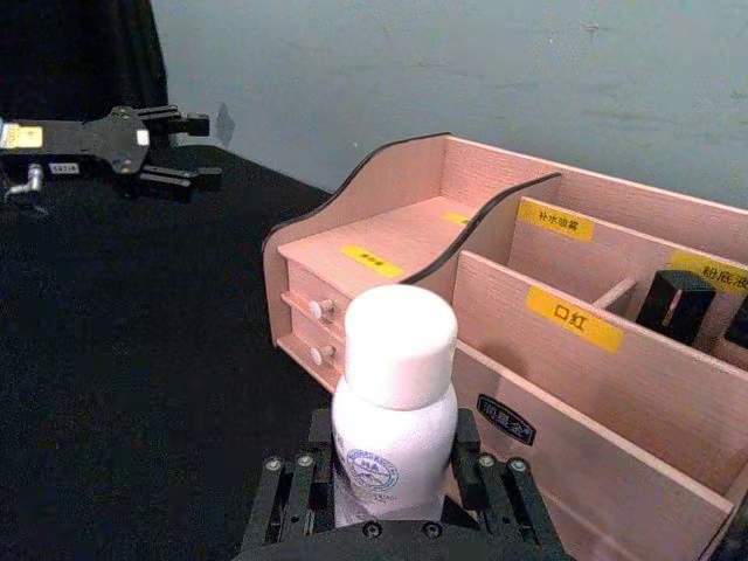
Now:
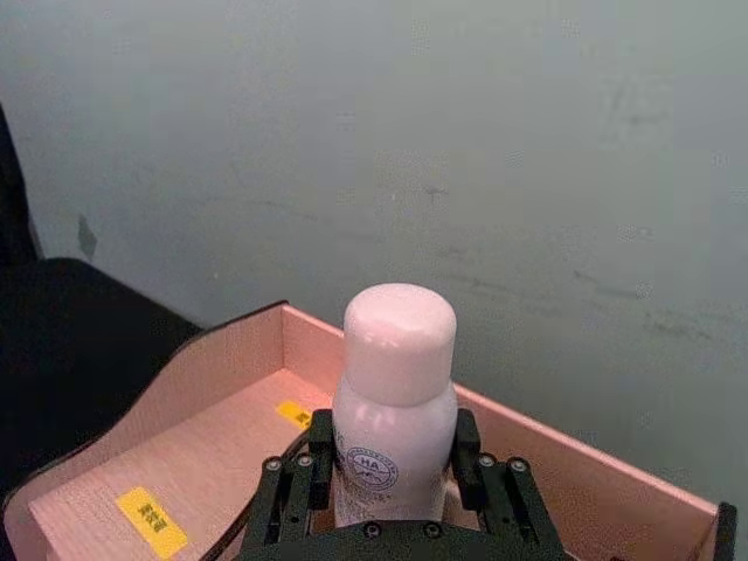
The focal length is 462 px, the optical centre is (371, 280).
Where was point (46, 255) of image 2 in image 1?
[180, 144]
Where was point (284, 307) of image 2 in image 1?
[448, 137]
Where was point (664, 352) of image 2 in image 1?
out of view
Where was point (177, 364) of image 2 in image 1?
[373, 164]
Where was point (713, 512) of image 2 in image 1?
out of view
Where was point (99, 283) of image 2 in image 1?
[238, 162]
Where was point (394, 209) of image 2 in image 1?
[550, 53]
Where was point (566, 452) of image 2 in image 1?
[722, 216]
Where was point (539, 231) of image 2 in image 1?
[702, 55]
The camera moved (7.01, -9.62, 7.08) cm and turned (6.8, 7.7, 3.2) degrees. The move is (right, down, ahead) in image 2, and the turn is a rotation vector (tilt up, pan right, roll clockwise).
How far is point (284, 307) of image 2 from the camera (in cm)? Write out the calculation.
Same point in image 1: (448, 137)
Lens distortion: small
Without the rotation = (448, 137) rotated by (-6.8, -7.7, -3.2) degrees = (378, 194)
Shift in y = 194 - 307 = -113 px
Pixels from centre = 194 - 280 = -86 px
Depth = (focal length * move down - pixels from centre * move ahead) / shift = (462 * (-9.62) - (-86) * 7.08) / (-113) = (-4444.44 - (-608.88)) / (-113) = -3835.56 / (-113) = 33.9 cm
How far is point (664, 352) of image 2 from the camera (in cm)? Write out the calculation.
Same point in image 1: out of view, so can't triangulate
Depth ~ 26.6 cm
